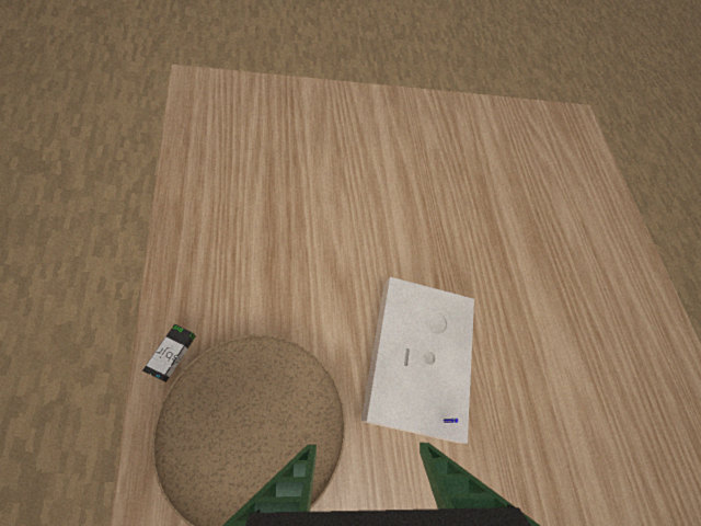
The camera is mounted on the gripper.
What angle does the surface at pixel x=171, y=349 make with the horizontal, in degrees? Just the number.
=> 0
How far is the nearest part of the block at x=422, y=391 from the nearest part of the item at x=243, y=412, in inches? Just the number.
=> 0.8
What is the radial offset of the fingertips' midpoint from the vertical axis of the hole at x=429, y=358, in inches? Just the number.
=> 6.0
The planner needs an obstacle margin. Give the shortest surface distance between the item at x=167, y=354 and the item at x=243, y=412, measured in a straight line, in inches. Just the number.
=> 0.4
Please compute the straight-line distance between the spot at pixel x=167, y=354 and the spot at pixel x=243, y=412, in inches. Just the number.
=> 3.9
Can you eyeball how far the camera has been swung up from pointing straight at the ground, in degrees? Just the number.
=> 26
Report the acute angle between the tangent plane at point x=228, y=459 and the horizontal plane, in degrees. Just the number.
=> 0
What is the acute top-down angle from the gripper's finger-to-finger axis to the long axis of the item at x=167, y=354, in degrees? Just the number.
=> 66
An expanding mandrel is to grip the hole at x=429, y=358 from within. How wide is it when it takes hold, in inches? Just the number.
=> 0.6
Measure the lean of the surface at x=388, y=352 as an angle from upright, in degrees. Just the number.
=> 90
